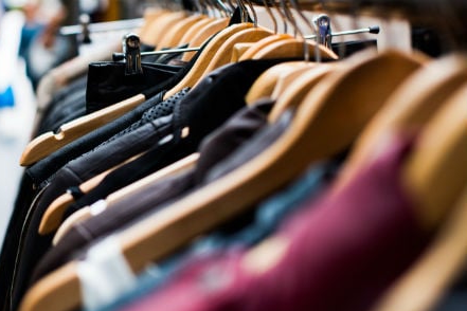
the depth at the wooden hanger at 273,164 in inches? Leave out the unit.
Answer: 23.6
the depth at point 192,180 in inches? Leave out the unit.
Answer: 26.2
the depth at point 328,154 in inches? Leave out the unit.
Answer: 24.4
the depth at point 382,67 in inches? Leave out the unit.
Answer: 24.0
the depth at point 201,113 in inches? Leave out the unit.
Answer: 29.5
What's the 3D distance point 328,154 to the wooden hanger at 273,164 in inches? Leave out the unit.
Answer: 1.4
